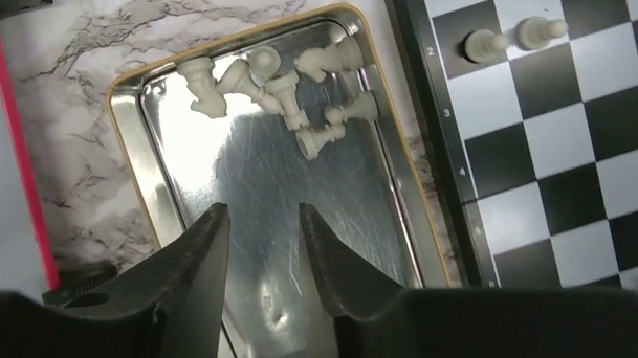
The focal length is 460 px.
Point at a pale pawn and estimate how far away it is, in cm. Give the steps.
Location: (196, 68)
Edges: (192, 59), (212, 117)
Span in the image = sqrt((212 - 192)^2 + (117 - 59)^2) = 61 px
Real span ≈ 3.1 cm
Depth = focal length * real span / span in the image = 460 * 3.1 / 61 = 23.4 cm
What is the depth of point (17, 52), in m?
0.235
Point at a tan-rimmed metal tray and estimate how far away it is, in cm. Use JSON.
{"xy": [201, 160], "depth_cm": 24.3}
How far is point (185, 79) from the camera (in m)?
0.235
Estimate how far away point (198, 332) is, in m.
0.091
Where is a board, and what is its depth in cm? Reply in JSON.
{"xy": [575, 128], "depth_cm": 23.1}
